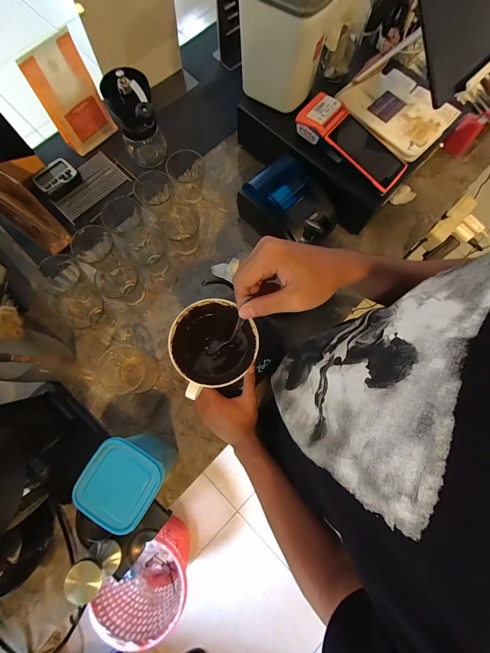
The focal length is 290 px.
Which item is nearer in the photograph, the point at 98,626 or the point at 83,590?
the point at 83,590

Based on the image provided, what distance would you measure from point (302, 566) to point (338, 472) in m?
0.21

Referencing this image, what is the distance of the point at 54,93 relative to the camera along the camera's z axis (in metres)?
0.57

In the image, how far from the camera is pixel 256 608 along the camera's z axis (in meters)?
1.27

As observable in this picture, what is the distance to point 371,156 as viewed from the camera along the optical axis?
2.324 feet

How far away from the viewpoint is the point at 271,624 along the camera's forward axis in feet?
4.11

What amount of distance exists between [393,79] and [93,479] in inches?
35.76

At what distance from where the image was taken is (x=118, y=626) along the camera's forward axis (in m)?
1.00

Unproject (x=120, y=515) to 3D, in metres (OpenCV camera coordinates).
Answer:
(-0.161, 0.245, 0.376)

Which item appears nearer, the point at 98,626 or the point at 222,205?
the point at 222,205

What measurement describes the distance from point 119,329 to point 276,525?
1.460ft

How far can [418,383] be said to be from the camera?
19.4 cm

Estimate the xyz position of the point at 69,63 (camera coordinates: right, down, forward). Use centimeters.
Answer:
(-33.6, -50.4, 55.2)

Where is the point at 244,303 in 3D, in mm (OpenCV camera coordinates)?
(-1, -24, 307)

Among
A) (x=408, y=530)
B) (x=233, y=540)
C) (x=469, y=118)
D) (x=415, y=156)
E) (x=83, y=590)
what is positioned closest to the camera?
(x=408, y=530)

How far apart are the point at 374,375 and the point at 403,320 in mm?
53

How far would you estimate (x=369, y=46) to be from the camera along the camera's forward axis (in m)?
0.64

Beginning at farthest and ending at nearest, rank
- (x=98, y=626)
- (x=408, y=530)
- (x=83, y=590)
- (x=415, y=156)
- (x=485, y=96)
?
(x=98, y=626)
(x=485, y=96)
(x=415, y=156)
(x=83, y=590)
(x=408, y=530)

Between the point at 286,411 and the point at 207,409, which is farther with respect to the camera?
the point at 207,409

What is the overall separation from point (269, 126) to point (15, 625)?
99.5 centimetres

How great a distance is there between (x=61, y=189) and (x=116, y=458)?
0.54 meters

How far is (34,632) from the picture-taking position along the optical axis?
466 mm

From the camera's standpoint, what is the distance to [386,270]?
326 mm
